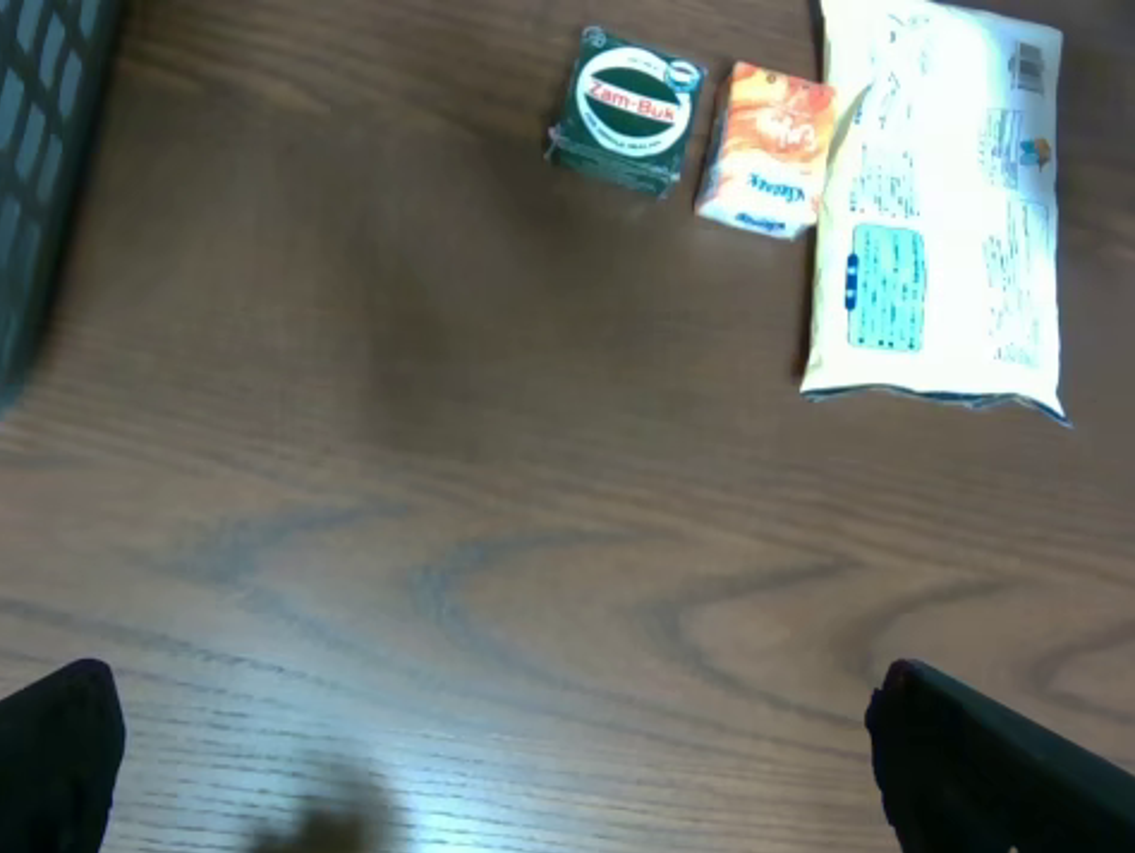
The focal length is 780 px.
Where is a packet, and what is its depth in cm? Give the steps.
Position in the image: (939, 207)
Edge pixels: (821, 202), (1053, 213)
Apparent size = sqrt((1053 - 821)**2 + (213 - 202)**2) = 232 px
True size ~ 11.5 cm
Depth = focal length * true size / apparent size = 780 * 11.5 / 232 = 38.7 cm
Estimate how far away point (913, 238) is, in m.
0.360
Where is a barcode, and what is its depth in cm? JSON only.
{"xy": [1028, 56], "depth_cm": 37.8}
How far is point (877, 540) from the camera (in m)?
0.374
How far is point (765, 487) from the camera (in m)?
0.371
